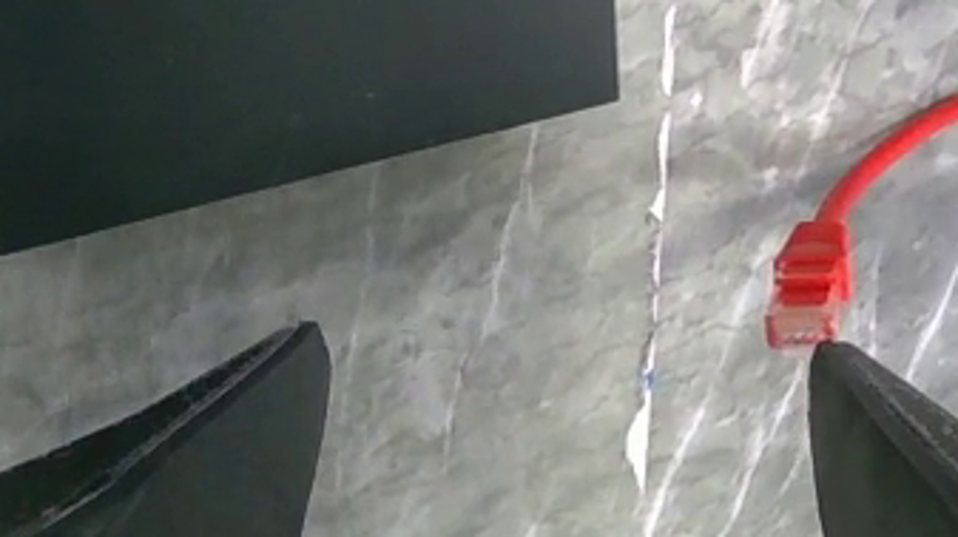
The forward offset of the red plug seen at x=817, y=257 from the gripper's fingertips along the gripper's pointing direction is 4.9 cm.
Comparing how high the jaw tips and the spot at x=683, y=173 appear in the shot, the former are lower.
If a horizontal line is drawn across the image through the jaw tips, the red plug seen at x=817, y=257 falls above it.
